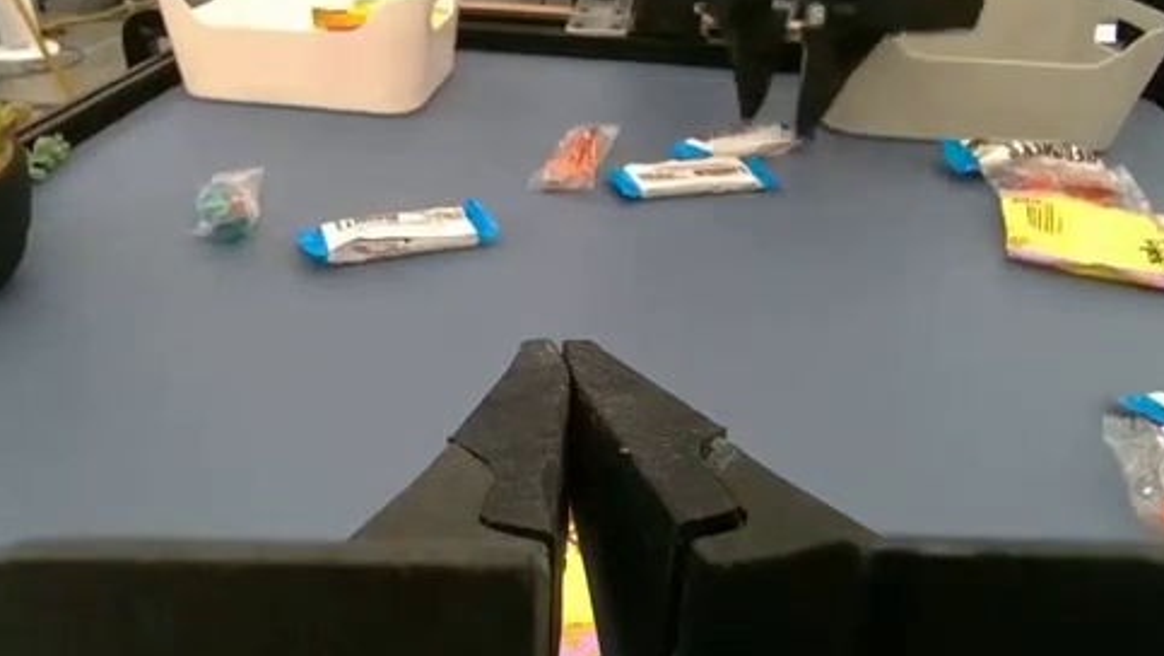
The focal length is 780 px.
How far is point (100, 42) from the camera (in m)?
3.39
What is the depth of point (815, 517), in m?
0.06
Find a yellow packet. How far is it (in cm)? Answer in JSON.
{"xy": [1073, 235], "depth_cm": 37.4}
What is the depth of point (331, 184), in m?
0.44
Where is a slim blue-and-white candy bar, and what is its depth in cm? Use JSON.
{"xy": [381, 235], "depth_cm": 36.2}
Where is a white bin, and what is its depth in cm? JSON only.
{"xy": [259, 56], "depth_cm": 52.1}
